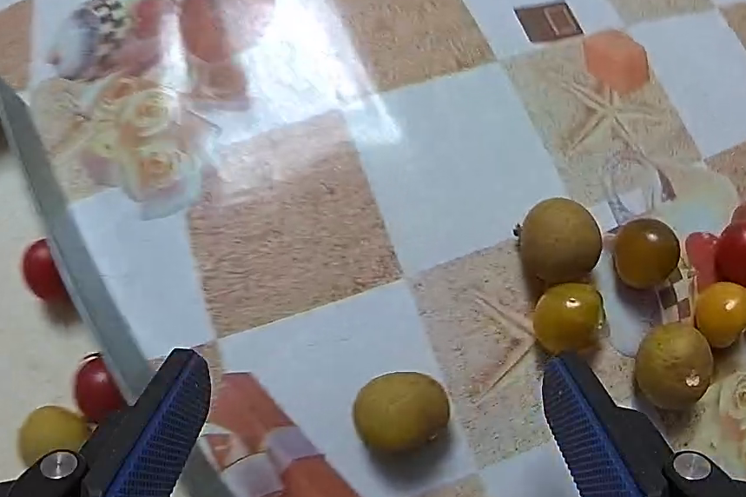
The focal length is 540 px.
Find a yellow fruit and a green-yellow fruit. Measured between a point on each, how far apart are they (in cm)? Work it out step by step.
Yellow fruit: at (49, 433), depth ≈ 12.7 cm
Green-yellow fruit: at (400, 412), depth ≈ 13.6 cm
Gap in the image plane ≈ 10.3 cm
Depth gap = 13.6 - 12.7 = 0.9 cm
Straight-line distance = sqrt(gap in the image plane^2 + depth gap^2) = sqrt(10.3^2 + 0.9^2) = 10.3 cm
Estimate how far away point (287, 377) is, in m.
0.160
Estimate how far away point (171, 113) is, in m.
0.192
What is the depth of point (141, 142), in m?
0.188
